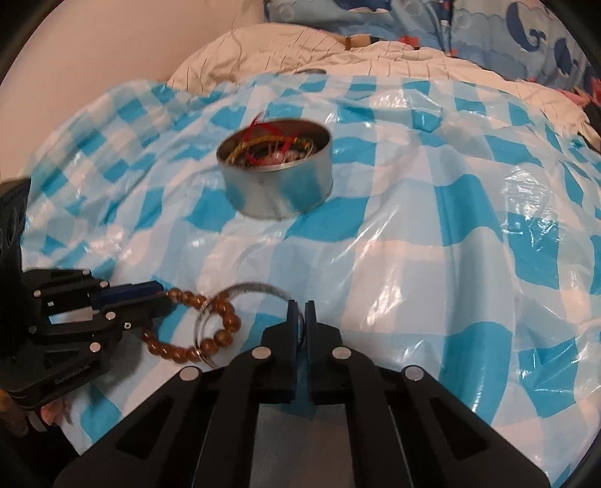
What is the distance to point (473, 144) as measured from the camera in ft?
0.537

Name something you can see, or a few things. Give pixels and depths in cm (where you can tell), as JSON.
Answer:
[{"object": "round metal tin", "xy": [278, 180], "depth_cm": 15.6}, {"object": "thin silver bangle", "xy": [247, 287]}, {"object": "blue patterned pillow", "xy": [413, 18]}, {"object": "bead bracelet", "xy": [222, 338]}]

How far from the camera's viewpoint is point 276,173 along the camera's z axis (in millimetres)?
150

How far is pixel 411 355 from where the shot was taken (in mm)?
98

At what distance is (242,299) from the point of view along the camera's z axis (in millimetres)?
146

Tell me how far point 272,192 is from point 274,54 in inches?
30.69

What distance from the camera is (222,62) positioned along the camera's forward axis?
1.740 feet

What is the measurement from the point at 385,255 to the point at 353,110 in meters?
0.268

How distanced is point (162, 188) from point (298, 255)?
0.197m

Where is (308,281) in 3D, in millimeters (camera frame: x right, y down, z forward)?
(4, 17, 132)

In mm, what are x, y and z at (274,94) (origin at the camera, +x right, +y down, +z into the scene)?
(-48, -274, 332)

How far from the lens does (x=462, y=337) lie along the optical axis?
84 millimetres

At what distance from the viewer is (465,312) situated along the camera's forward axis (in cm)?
9.0

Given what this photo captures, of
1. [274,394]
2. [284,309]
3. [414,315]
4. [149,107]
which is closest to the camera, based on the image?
[274,394]

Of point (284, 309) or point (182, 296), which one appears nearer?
point (284, 309)

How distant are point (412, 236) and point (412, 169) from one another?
2.70 inches

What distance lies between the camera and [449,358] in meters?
0.085

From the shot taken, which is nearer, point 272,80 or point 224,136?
point 224,136
